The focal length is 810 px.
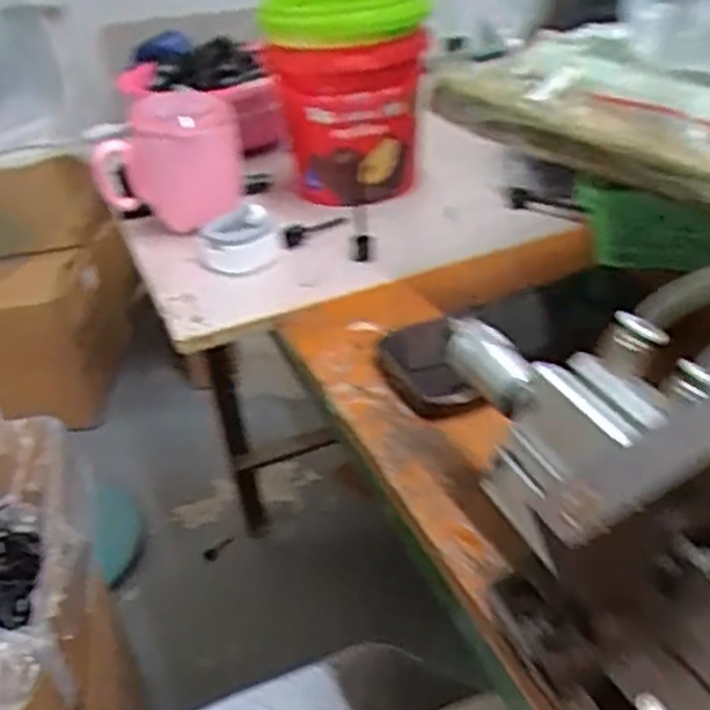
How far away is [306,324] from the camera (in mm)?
525

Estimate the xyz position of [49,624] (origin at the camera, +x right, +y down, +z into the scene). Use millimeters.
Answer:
(-257, 227, 672)

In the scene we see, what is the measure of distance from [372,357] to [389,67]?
24.9 cm

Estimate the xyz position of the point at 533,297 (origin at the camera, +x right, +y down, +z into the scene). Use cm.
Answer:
(11.1, -3.6, 50.9)

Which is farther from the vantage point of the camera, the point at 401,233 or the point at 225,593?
the point at 225,593

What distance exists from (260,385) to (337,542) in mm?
284

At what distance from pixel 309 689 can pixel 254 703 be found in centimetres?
3.6

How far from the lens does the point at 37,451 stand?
0.918 m

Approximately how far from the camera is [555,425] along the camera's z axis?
0.264 metres

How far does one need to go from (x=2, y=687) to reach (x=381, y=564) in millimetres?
706

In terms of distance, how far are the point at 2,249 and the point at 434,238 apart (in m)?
1.279

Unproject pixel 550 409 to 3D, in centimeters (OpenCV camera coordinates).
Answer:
(6.5, 1.8, 26.9)

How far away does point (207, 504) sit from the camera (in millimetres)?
1454

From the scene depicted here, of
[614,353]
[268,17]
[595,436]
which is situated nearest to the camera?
[595,436]

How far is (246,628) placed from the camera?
1.260m

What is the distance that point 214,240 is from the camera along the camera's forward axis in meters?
0.594

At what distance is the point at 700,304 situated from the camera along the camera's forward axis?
0.845ft

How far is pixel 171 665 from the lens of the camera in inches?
48.72

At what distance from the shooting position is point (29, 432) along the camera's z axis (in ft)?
3.017

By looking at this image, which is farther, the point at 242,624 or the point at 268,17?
the point at 242,624

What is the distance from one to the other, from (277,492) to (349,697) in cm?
96.5

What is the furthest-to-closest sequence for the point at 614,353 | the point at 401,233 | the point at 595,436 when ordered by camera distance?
the point at 401,233
the point at 614,353
the point at 595,436
